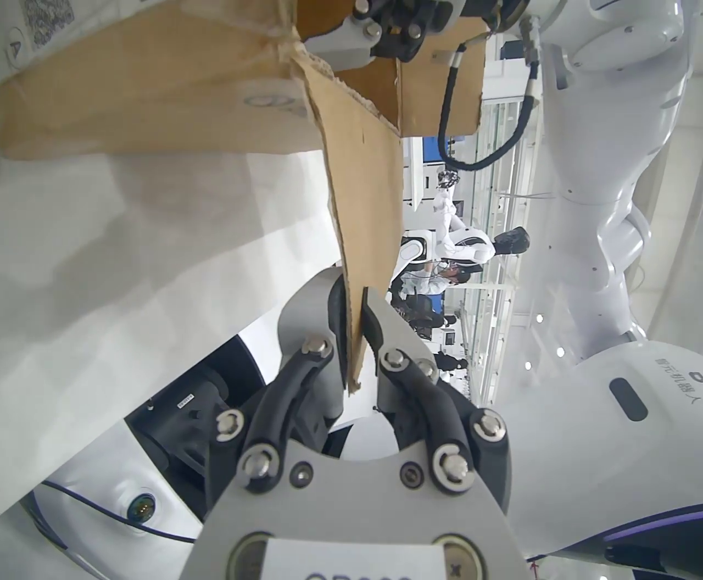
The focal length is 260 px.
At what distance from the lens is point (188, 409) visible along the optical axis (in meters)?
0.599

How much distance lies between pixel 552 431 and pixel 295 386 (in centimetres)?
42.5

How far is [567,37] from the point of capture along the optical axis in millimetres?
160

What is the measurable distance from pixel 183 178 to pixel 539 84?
280 millimetres

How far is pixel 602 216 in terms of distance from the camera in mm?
268

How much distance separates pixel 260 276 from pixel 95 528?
45.5cm

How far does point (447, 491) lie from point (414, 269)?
7.978 feet

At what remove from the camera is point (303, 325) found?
0.311ft

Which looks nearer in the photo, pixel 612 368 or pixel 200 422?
pixel 612 368

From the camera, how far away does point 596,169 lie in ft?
0.772

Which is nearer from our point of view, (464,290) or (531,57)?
(531,57)

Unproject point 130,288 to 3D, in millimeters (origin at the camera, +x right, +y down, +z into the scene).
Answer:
(-164, -1, 181)

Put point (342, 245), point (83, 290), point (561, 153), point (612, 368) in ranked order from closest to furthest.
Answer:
point (342, 245) → point (83, 290) → point (561, 153) → point (612, 368)

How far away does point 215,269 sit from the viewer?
0.252 m

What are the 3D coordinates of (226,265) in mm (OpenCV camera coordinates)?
(-135, -26, 263)

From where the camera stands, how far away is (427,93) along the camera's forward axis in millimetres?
273

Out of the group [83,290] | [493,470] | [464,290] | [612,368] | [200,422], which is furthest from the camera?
[464,290]

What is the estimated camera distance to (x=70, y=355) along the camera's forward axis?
0.149 metres

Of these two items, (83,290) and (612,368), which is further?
(612,368)

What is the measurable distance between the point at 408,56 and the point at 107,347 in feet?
0.899

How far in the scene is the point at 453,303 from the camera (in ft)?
19.449

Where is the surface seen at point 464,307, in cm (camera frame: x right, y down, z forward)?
(240.2, 40.2, 591.8)

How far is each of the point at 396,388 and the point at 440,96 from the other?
315 millimetres
